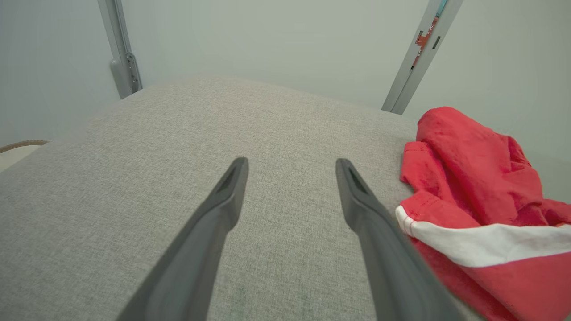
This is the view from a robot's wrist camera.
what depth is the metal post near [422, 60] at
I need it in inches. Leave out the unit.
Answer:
24.9
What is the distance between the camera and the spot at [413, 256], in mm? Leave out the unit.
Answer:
60
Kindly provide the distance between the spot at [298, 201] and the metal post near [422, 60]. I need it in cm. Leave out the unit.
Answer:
65.4
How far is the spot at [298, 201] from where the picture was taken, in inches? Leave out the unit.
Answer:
8.7
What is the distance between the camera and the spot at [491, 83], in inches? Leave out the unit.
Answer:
24.5
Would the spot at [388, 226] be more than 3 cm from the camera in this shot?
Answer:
yes
